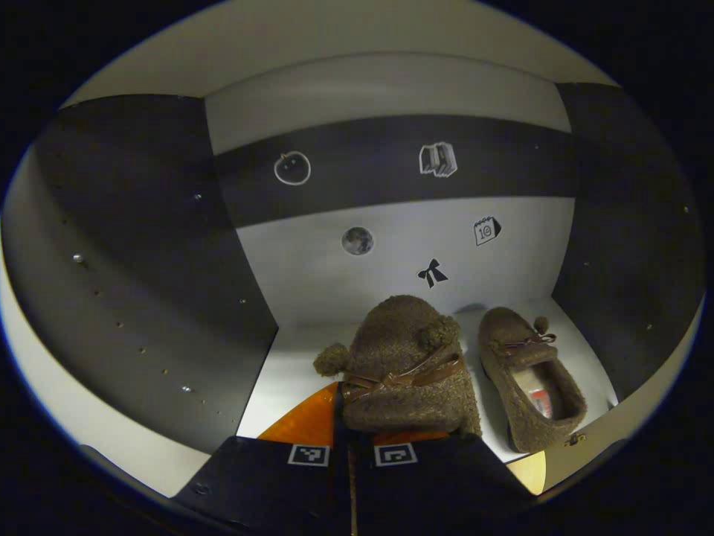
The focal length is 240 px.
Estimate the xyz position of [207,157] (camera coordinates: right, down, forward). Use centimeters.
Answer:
(-18.1, -15.4, 21.7)

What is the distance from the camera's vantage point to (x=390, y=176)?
24.7cm

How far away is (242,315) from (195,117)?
0.300m

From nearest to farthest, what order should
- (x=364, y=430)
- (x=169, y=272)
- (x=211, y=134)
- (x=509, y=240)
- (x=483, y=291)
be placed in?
(x=364, y=430) → (x=169, y=272) → (x=211, y=134) → (x=509, y=240) → (x=483, y=291)

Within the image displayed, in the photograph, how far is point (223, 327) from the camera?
24.0 centimetres

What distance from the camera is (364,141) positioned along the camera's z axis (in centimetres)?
22.6

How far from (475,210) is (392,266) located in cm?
13.8

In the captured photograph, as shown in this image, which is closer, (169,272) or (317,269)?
(169,272)

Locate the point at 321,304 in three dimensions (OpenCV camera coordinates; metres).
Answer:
(-0.053, 0.062, 0.350)

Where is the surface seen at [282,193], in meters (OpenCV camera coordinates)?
(-0.087, -0.100, 0.259)

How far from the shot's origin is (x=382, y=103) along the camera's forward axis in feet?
0.656

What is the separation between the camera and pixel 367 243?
0.294m

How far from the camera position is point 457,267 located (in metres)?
0.309

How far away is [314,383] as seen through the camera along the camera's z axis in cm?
27.2

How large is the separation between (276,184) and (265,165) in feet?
0.101

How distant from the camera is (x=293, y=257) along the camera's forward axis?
30.7cm

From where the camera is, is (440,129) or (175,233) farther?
(440,129)

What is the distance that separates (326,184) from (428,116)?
0.151 m

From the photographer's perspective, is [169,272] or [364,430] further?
[169,272]

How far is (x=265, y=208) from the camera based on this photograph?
0.884 ft

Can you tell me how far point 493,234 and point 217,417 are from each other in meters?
0.421

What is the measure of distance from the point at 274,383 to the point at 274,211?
0.842ft

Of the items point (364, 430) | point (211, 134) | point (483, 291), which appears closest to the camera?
point (364, 430)
